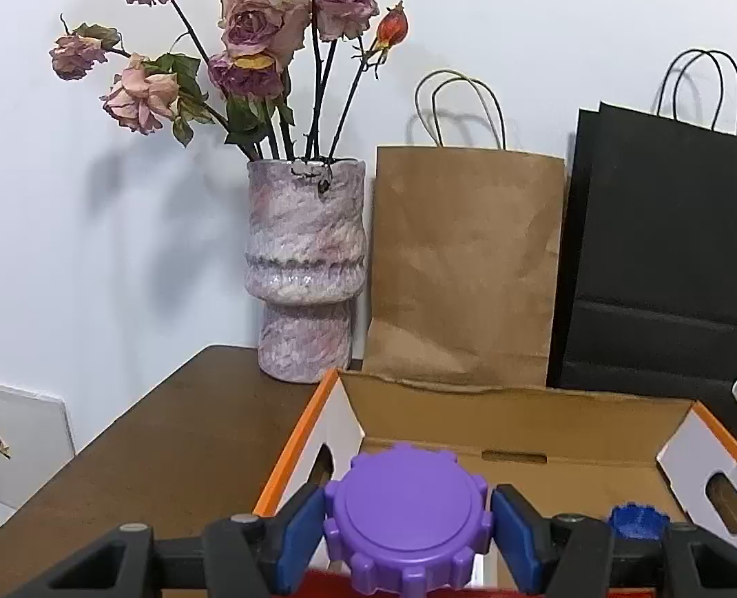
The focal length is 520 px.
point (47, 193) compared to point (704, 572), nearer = point (704, 572)
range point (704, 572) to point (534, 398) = 34.4 centimeters
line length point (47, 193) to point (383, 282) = 57.0 centimeters
